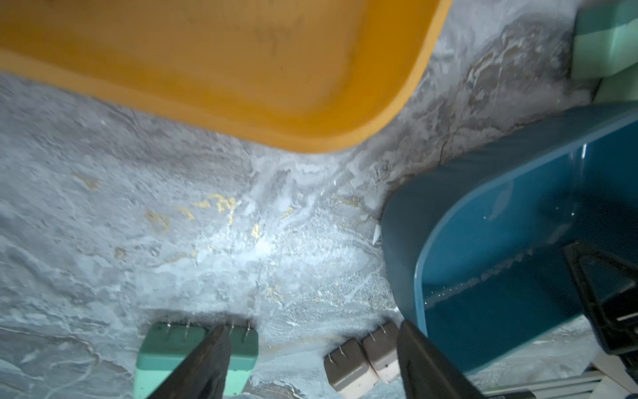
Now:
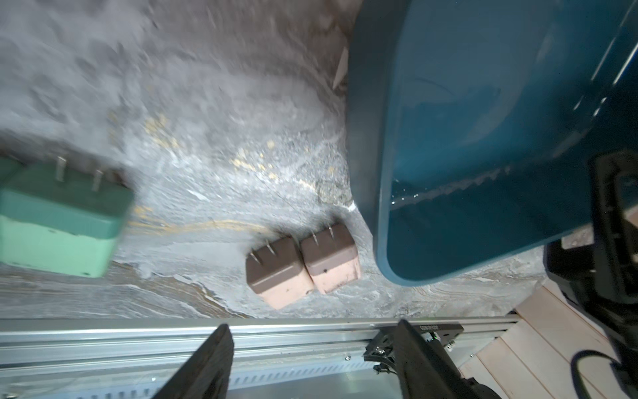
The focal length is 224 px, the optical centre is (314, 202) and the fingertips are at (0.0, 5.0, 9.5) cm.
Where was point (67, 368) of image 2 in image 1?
out of view
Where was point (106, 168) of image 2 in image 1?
[243, 319]
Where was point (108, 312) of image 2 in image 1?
out of view
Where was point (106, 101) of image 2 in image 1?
[249, 286]
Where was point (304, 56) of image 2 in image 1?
[353, 235]
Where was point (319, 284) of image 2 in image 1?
[382, 376]
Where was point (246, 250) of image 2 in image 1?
[323, 354]
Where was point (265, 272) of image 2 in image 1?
[342, 373]
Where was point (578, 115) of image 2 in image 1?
[560, 213]
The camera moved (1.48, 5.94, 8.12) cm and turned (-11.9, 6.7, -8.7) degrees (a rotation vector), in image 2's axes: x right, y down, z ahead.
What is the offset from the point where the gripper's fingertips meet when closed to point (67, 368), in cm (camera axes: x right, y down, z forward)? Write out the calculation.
Match in image 1: out of view, so can't triangulate
Estimated depth ≈ 19.2 cm
Right of the camera ≈ -21.3 cm
Down from the camera ≈ 13.5 cm
Offset = (right, down, depth) - fingertips = (-21.3, 13.5, 19.2) - (0.0, 5.0, 9.5) = (-21.3, 8.5, 9.7) cm
Between the fingers? no
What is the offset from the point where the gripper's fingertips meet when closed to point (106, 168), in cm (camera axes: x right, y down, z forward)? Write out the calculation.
Match in image 1: (243, 319)
Lens distortion: small
With the camera's turn undone = (243, 319) rotated by (11.9, -6.7, 8.7) degrees = (207, 256)
Disparity in x = 207 - 106 = 101 px
Pixels from centre = 207 - 314 = -107 px
Depth = (focal length · move right - pixels from centre · move ahead) / disparity = (224 · 1.48 - (-107) · 8.12) / 101 = (331.52 - (-868.84)) / 101 = 1200.36 / 101 = 11.9 cm
Right of the camera = (x - centre x) · depth / focal length = (106 - 314) · 11.9 / 224 = -11.1 cm
Down from the camera = (y - centre y) · depth / focal length = (168 - 202) · 11.9 / 224 = -1.8 cm
Offset = (right, down, depth) - fingertips = (-11.1, -1.8, 11.9) - (0.0, 5.0, 9.5) = (-11.1, -6.8, 2.4) cm
Between the fingers? no
